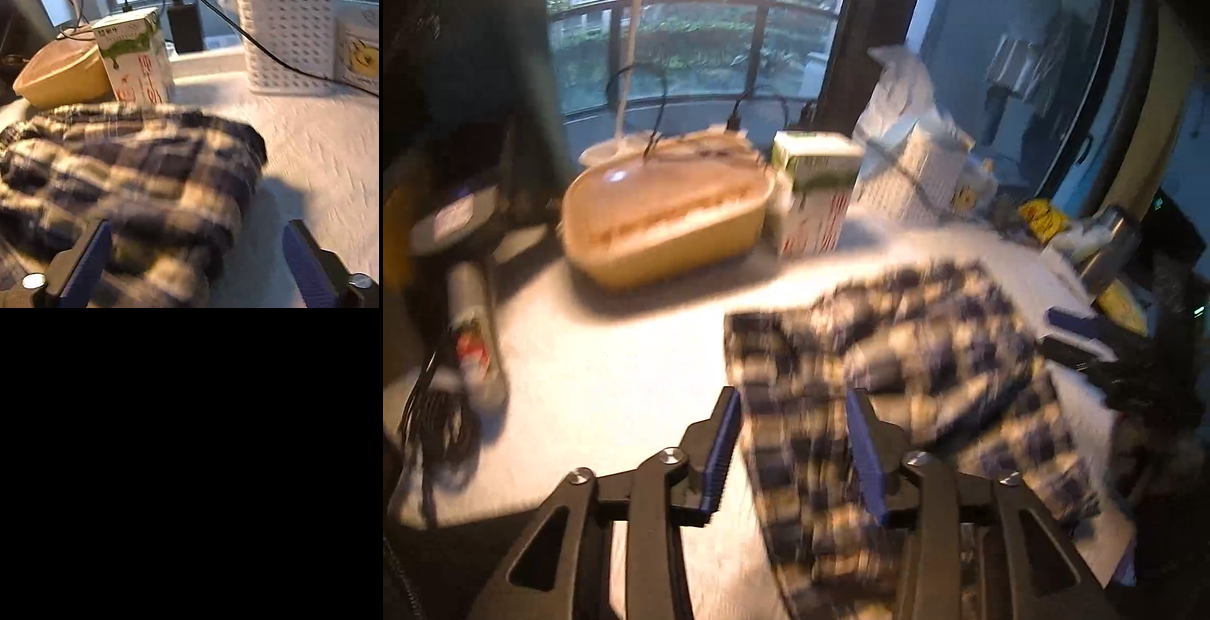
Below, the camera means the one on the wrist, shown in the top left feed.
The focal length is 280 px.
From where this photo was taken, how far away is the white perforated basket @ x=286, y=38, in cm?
approx. 24.4 centimeters
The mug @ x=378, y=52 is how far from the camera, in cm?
approx. 22.0 centimeters
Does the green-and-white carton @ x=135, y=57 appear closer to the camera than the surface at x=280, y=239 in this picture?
no
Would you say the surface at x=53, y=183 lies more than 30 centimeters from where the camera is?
no
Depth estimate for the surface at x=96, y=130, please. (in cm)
approx. 18.4 centimeters
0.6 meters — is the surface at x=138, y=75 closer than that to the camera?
yes
